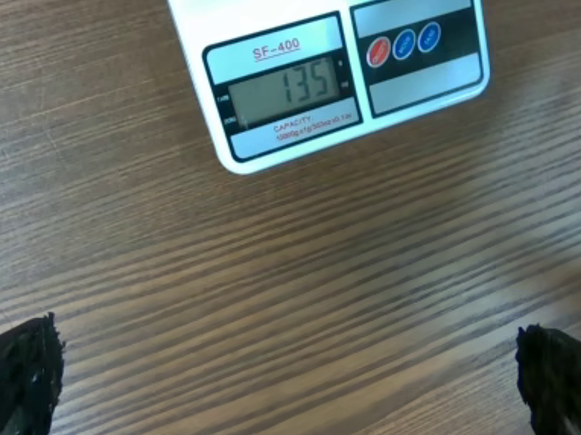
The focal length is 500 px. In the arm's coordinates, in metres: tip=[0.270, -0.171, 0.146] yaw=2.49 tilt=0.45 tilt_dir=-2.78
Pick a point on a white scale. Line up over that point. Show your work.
White scale: at (336, 46)
Spot straight below the gripper: (222, 216)
Error right in the image: about 0.053 m
Error up in the image: about 0.083 m
Image right, in the arm's axes = (cos(yaw), sin(yaw)) = (cos(2.49), sin(2.49)) = (-0.795, 0.606)
Image up, in the arm's axes = (-sin(yaw), cos(yaw)) = (-0.606, -0.795)
Move = error right * image right + error up * image up = 0.053 * (-0.795, 0.606) + 0.083 * (-0.606, -0.795) = (-0.092, -0.034) m
Target = tip + move = (0.270, -0.171) + (-0.092, -0.034) = (0.178, -0.205) m
Distance to move = sqrt((-0.092)^2 + (-0.034)^2) = 0.098 m
Lined up before moving (within 0.02 m)? 0.098 >= 0.02, so no
